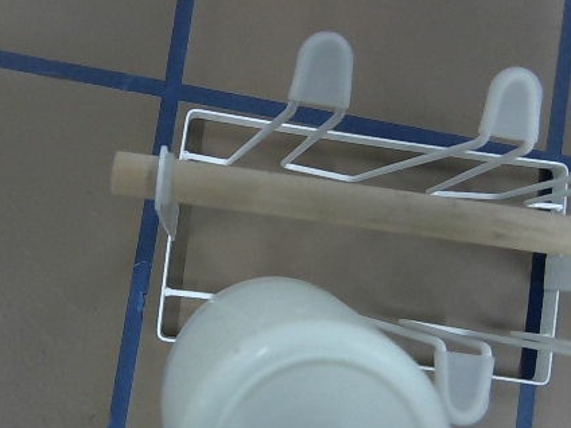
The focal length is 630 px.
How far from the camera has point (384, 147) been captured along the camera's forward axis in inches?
14.77

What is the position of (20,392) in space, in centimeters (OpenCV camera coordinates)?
(-14.7, 9.9, 33.6)

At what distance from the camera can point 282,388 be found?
0.130m

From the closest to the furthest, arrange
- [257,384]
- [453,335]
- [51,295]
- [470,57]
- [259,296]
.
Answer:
1. [257,384]
2. [259,296]
3. [51,295]
4. [453,335]
5. [470,57]

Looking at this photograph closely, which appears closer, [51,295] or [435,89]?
[51,295]

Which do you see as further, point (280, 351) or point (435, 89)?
point (435, 89)

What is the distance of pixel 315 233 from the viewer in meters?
0.367

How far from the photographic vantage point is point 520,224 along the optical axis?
200 mm

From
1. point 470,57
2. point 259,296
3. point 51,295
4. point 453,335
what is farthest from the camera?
point 470,57

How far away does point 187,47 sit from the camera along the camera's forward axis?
1.213 feet

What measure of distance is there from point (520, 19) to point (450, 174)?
107 mm

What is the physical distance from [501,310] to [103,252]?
0.774ft

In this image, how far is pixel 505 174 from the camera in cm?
38.8

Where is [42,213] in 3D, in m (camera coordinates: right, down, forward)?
(-0.137, 0.000, 0.348)

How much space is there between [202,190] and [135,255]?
0.588 ft

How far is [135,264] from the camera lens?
352mm

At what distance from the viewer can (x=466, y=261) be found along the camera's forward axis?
37.7 centimetres

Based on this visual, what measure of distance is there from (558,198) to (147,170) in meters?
0.285

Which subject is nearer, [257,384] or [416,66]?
[257,384]

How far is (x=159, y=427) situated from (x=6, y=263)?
12.6cm

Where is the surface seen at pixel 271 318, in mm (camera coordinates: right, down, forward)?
(-3, 24, 140)

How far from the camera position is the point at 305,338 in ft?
0.432

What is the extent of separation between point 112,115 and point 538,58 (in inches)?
10.21
